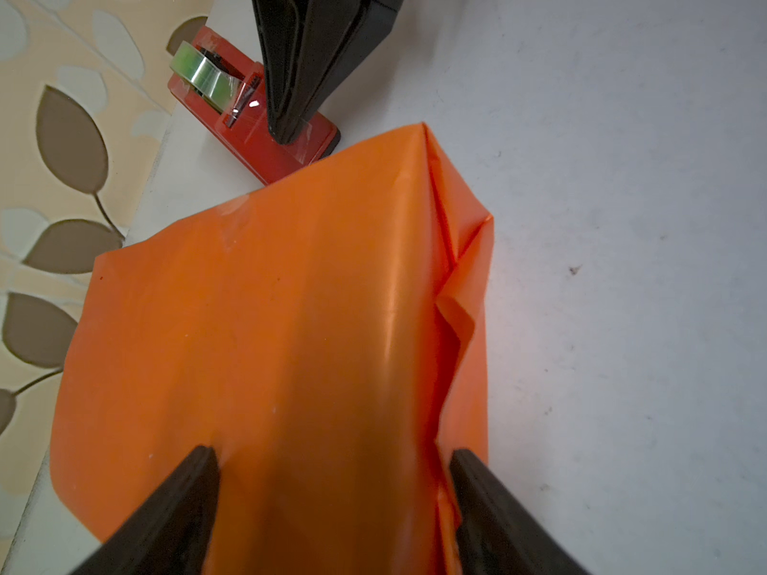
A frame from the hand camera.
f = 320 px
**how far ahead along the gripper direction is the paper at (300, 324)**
1.9 centimeters

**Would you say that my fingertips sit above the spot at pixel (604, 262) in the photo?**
no

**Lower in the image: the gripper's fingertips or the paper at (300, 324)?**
the gripper's fingertips

